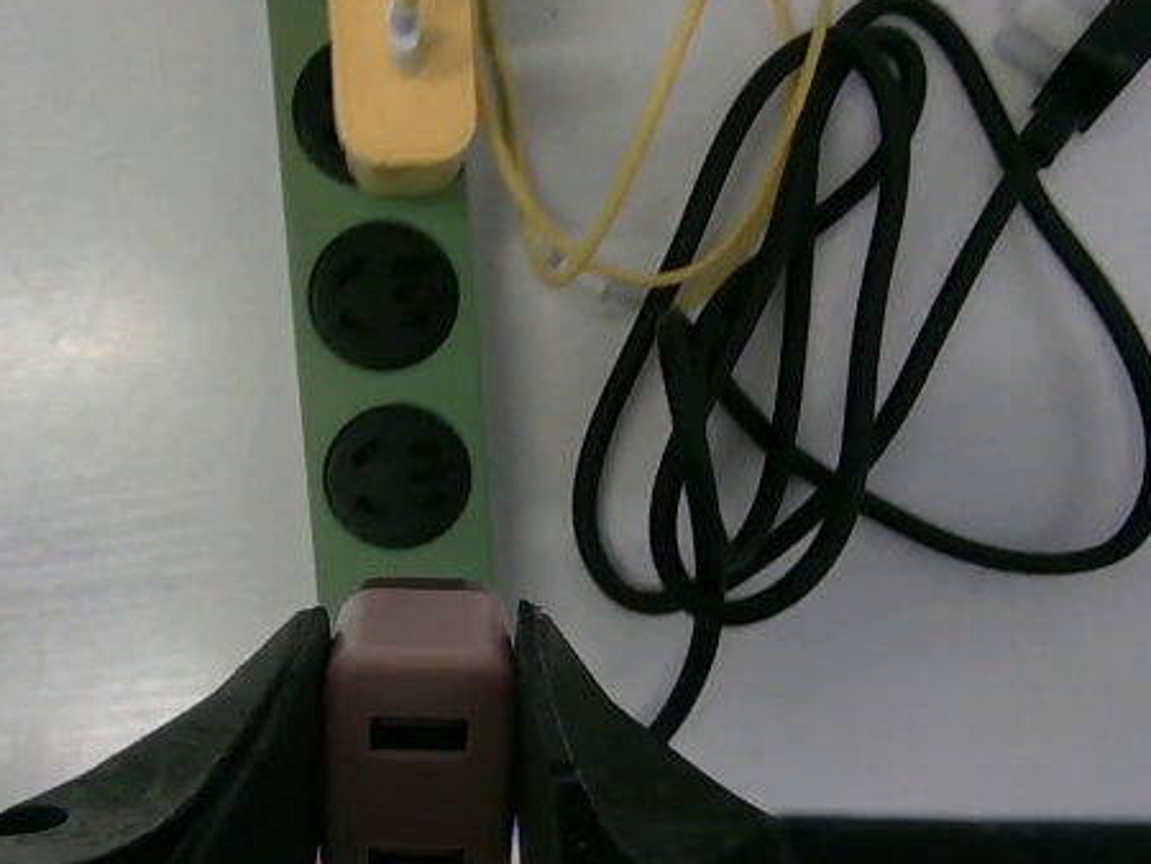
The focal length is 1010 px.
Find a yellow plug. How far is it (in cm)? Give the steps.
Pixel: (405, 108)
Endpoints: (334, 69), (472, 60)
Size in pixels = √((472 - 334)² + (69 - 60)²) = 138 px
Real size ≈ 2.7 cm
Depth = focal length · real size / size in pixels = 1010 · 2.7 / 138 = 19.8 cm
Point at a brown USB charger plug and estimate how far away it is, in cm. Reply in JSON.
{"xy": [423, 673], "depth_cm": 11.0}
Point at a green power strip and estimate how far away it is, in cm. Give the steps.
Pixel: (395, 481)
Endpoints: (291, 257), (469, 242)
Size in pixels = √((469 - 291)² + (257 - 242)²) = 179 px
Real size ≈ 4.4 cm
Depth = focal length · real size / size in pixels = 1010 · 4.4 / 179 = 24.8 cm
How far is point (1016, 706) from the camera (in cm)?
30.0
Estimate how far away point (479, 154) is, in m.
0.272
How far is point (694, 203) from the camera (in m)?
0.257
